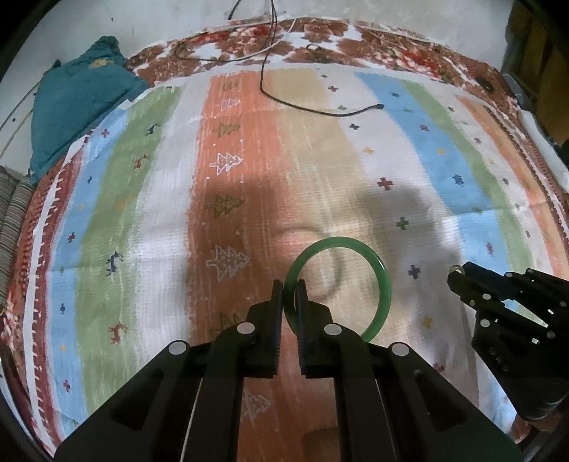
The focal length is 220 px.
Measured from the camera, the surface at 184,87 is 347 millimeters away.
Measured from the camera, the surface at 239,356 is 60 millimeters away.
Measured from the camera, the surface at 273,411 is 142 millimeters away.
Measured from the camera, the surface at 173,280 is 191 millimeters away.
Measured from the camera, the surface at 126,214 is 221 millimeters away.
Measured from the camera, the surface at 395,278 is 199 millimeters away.
